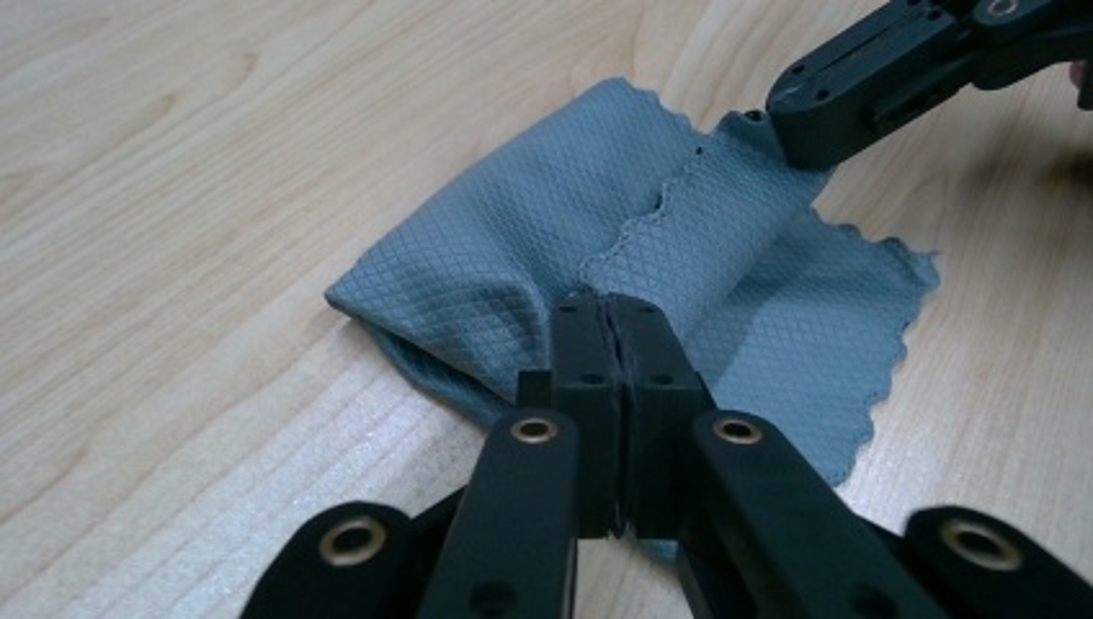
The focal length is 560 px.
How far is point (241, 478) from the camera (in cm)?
12.6
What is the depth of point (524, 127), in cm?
19.5
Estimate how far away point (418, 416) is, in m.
0.136
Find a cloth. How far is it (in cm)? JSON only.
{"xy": [542, 217], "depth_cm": 12.7}
